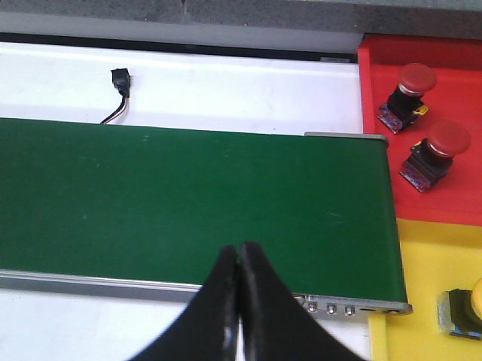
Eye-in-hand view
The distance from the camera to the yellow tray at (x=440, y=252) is 367 millimetres.
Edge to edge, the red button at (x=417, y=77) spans 36 millimetres.
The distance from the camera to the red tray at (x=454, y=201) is 394 millimetres.
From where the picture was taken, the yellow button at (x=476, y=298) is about 278 millimetres away.
